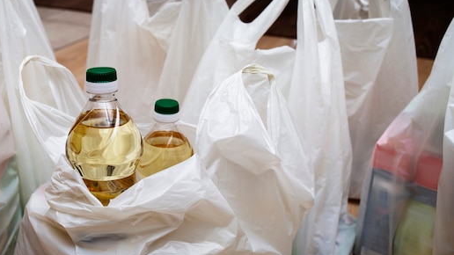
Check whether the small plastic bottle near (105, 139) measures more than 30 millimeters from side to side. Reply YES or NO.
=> YES
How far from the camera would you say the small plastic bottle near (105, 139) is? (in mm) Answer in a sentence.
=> The range from the camera to the small plastic bottle near (105, 139) is 902 millimeters.
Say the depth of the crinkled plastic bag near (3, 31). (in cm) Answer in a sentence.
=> The crinkled plastic bag near (3, 31) has a depth from the camera of 110.4 centimeters.
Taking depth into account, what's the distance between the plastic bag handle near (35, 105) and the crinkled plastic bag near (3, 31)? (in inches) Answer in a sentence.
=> Between the plastic bag handle near (35, 105) and the crinkled plastic bag near (3, 31), the distance is 6.0 inches.
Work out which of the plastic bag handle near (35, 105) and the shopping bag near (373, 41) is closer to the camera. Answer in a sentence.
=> Between the plastic bag handle near (35, 105) and the shopping bag near (373, 41), the one that comes first in depth is the plastic bag handle.
